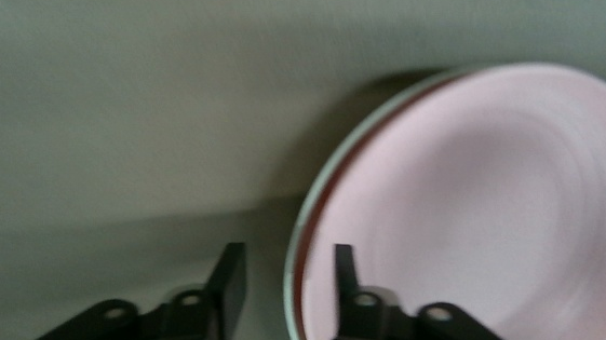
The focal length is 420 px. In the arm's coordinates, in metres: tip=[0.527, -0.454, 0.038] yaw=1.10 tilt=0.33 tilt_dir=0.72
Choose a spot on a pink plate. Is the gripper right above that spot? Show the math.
Pink plate: at (495, 192)
Going straight down, the gripper lands at: (269, 242)
Gap right in the picture ≈ 0.117 m
Gap up in the picture ≈ 0.015 m
Picture right, in the arm's axes = (cos(yaw), sin(yaw)) = (cos(1.10), sin(1.10)) = (0.454, 0.891)
Picture up, in the arm's axes = (-sin(yaw), cos(yaw)) = (-0.891, 0.454)
Move = gap right × picture right + gap up × picture up = 0.117 × (0.454, 0.891) + 0.015 × (-0.891, 0.454) = (0.040, 0.111) m
New position = tip + move = (0.527, -0.454) + (0.040, 0.111) = (0.567, -0.343) m
Length of the move = √(0.040² + 0.111²) = 0.118 m
Lined up (within 0.02 m)? 0.118 ≥ 0.02, so no
